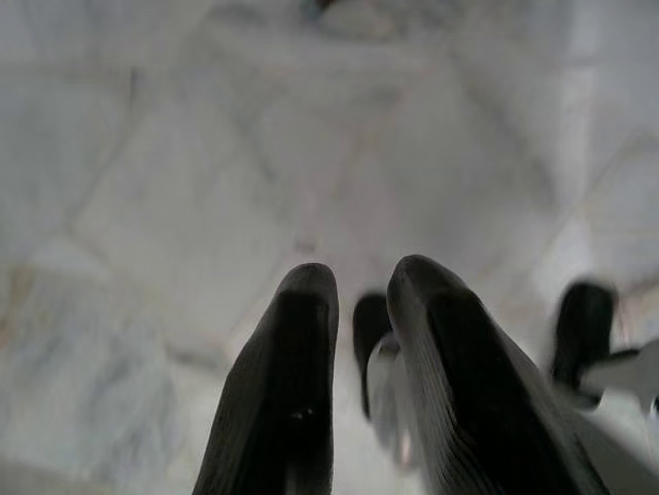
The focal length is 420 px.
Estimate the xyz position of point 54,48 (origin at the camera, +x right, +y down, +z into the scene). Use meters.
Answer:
(-0.553, -0.395, 0.826)

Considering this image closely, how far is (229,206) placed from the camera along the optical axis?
669 mm

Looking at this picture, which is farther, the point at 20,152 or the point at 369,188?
the point at 20,152

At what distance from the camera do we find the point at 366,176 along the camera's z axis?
656 millimetres

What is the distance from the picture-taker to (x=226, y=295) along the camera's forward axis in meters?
0.673

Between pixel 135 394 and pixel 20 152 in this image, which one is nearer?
pixel 135 394

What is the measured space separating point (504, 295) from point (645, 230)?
238 mm

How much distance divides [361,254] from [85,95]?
59.4 cm

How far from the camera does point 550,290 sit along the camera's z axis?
652 mm

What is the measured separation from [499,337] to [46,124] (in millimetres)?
951

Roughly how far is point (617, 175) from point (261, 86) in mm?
572

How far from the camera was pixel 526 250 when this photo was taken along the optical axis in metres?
0.651

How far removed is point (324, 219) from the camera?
66.1 centimetres

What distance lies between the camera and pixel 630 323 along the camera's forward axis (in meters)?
0.649

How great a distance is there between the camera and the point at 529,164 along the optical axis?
0.648 meters

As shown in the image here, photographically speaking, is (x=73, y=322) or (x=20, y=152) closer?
(x=73, y=322)

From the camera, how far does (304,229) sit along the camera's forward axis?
0.664m

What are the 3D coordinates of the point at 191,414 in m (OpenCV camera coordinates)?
(-0.231, 0.269, 0.680)

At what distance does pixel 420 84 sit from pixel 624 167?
0.340 meters

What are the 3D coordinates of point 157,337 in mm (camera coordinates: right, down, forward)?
(-286, 145, 680)

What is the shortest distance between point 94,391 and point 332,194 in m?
0.507
